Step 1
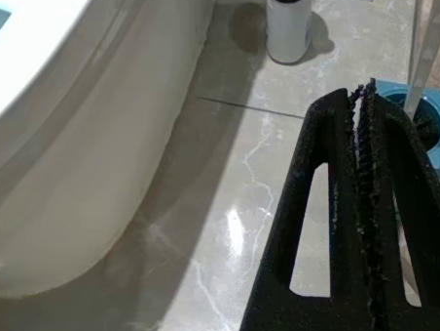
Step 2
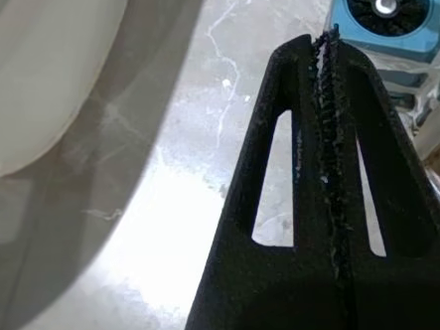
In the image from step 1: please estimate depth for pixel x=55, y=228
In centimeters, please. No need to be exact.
~68 centimetres
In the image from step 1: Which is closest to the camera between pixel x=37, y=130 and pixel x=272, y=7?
Pixel x=37, y=130
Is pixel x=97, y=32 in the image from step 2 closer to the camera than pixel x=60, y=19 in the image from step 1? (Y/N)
N
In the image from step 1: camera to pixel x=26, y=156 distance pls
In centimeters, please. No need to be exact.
~49 centimetres
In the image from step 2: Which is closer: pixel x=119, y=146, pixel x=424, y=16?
Pixel x=424, y=16
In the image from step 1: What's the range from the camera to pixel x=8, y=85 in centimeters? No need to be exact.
~44 centimetres
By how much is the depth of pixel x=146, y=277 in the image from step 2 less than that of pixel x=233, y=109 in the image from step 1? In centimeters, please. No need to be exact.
19 centimetres
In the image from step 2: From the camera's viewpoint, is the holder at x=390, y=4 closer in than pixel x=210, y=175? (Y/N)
Y
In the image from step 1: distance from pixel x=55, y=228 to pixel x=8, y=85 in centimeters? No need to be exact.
~27 centimetres
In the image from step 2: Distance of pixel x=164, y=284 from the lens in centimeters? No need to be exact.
~70 centimetres
